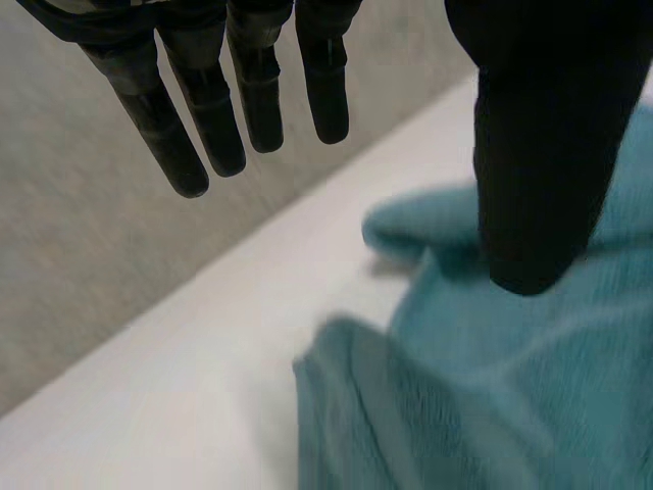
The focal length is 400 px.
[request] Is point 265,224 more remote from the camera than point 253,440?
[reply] Yes
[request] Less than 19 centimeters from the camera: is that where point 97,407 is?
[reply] No
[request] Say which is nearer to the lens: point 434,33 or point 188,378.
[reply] Point 188,378
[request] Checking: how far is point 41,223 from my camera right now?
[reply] 54.1 centimeters
